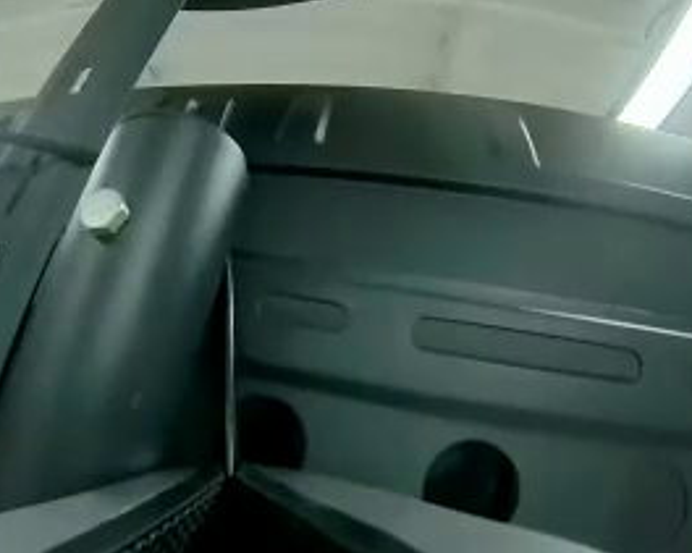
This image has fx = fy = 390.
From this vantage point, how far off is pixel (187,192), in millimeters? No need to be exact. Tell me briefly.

It's roughly 100 mm from the lens.

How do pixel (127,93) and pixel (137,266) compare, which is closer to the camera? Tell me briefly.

That would be pixel (137,266).

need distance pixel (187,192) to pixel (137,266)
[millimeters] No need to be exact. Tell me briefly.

Straight line: 26 mm.

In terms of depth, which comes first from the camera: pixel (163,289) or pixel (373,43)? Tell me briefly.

The nearer one is pixel (163,289).

